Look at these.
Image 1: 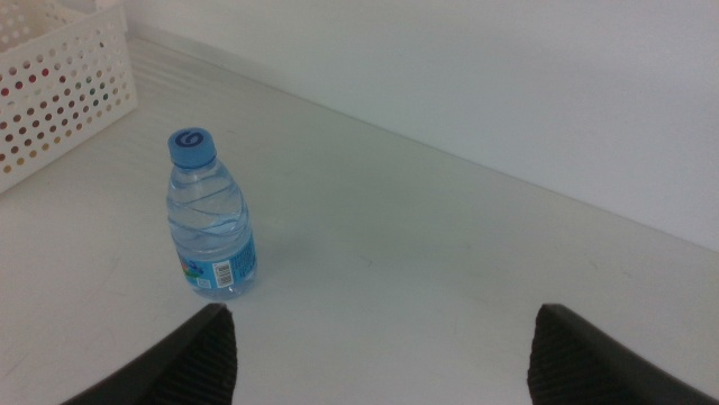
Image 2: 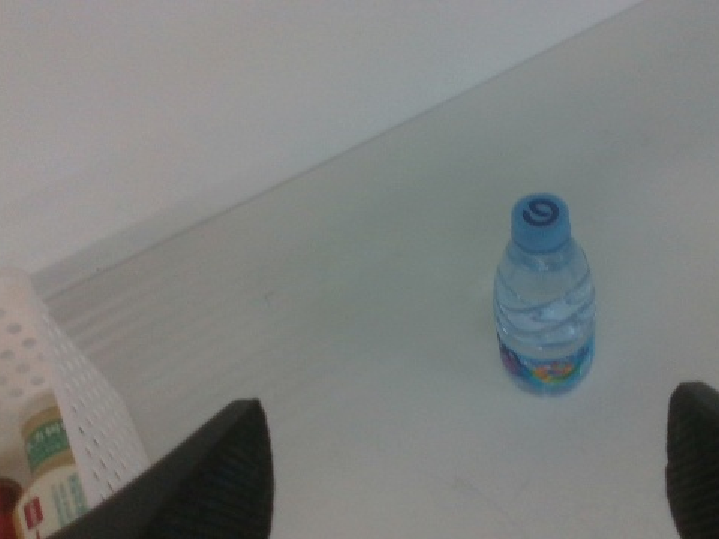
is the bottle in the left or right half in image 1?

Left

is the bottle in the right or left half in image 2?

Right

